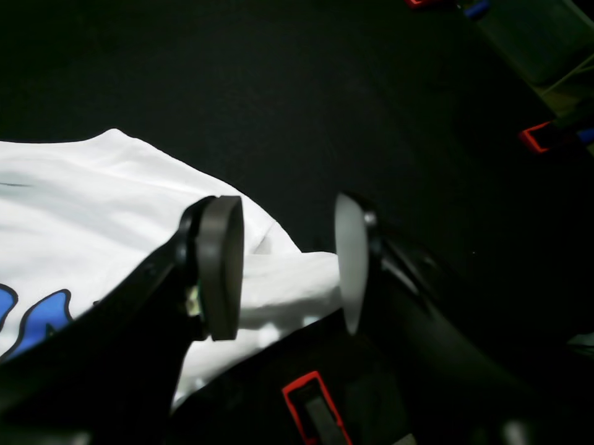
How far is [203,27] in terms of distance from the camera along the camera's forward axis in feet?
1.176

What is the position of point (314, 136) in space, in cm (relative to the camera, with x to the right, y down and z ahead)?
(1.6, -8.0, 31.7)

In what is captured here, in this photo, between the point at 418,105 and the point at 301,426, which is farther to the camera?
the point at 418,105

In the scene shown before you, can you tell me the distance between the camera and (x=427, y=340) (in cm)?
6.8

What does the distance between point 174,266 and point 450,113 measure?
33.8cm

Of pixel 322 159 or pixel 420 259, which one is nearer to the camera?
pixel 420 259

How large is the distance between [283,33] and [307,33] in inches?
1.03

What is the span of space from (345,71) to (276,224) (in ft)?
0.604

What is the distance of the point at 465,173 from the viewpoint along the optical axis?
314 mm

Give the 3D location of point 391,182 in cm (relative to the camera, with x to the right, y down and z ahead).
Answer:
(8.4, -3.6, 30.5)

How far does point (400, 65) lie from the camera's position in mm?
357

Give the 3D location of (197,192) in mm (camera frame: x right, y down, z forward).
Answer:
(-84, -25, 281)

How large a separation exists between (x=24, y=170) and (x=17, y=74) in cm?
10.5

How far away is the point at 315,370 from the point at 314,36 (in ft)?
1.087

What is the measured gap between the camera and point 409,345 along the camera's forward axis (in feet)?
0.242

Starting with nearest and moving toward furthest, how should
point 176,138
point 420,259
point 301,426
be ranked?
point 420,259, point 301,426, point 176,138

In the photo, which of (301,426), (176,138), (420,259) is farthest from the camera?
(176,138)

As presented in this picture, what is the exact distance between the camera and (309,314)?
252mm

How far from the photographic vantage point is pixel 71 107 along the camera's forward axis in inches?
11.60

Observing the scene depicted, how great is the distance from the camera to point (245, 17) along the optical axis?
37.2cm

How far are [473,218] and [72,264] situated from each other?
0.324 meters

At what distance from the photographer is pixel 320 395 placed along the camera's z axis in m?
0.222
